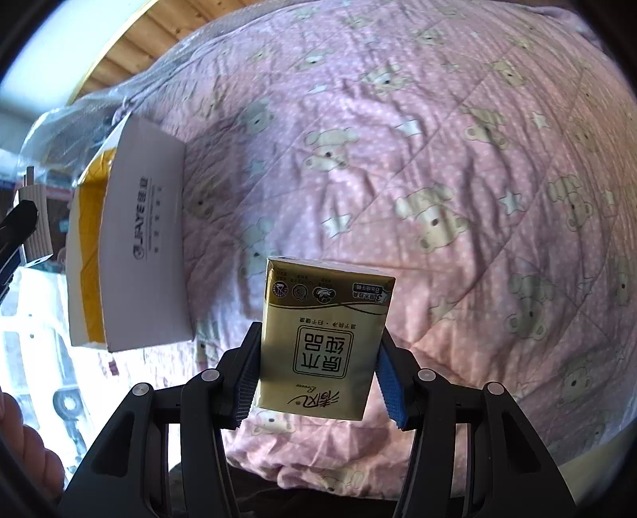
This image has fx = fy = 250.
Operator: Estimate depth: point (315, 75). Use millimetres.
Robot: 261 mm.
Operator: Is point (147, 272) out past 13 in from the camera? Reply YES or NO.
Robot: NO
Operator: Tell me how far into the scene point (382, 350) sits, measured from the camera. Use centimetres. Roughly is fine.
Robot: Point (382, 350) sits about 10 cm away.
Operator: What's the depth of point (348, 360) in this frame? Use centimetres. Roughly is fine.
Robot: Roughly 10 cm from the viewpoint.
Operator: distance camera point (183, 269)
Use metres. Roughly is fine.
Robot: Maybe 0.29 m.
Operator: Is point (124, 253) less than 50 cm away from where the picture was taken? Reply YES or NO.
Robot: YES
